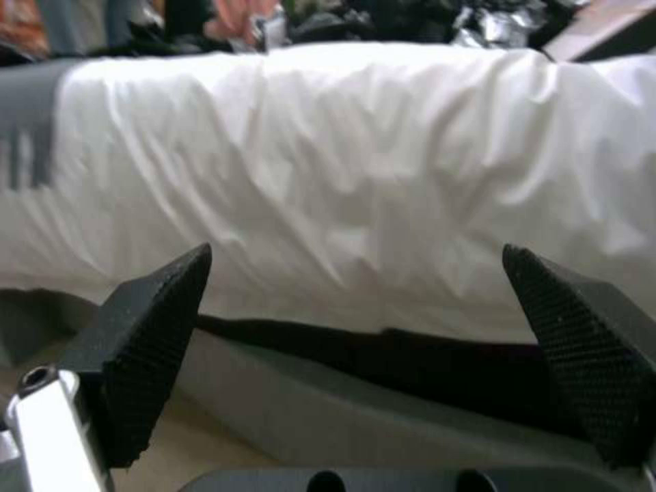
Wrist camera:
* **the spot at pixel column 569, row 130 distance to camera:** 0.264 metres.
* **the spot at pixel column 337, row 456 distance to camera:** 0.487 metres.
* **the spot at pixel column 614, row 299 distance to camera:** 0.087 metres.
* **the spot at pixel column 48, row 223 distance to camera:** 0.576 metres.
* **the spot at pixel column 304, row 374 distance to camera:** 0.484 metres.
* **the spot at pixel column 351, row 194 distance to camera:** 0.341 metres.
